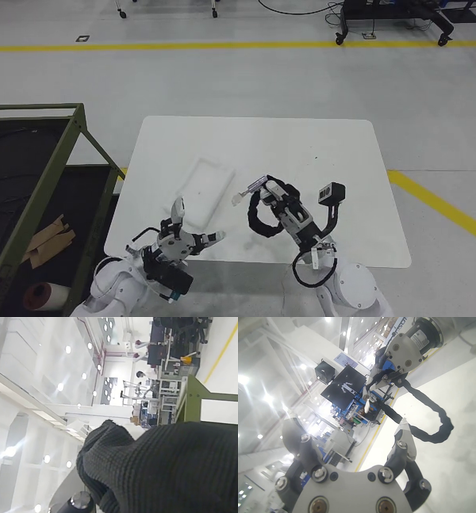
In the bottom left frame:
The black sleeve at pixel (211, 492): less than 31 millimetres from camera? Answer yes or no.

no

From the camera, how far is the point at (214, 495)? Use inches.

Approximately 3.0 inches.

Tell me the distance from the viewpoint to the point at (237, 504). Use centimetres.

Roughly 7.6 centimetres from the viewpoint.

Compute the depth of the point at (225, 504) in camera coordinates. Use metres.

Somewhere near 0.076 metres.

